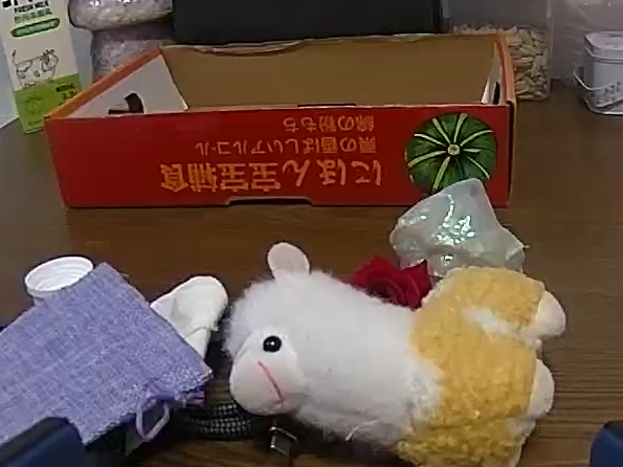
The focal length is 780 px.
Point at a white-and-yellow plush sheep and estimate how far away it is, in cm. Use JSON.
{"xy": [400, 362], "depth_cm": 26.3}
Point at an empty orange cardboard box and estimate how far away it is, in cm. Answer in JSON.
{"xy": [277, 156], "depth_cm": 51.1}
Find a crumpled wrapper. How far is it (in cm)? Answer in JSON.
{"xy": [459, 224], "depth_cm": 37.2}
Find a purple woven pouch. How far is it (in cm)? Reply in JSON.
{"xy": [72, 371], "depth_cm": 29.4}
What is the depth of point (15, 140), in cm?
73.5
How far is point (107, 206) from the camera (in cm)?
55.3
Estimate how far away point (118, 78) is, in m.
0.640
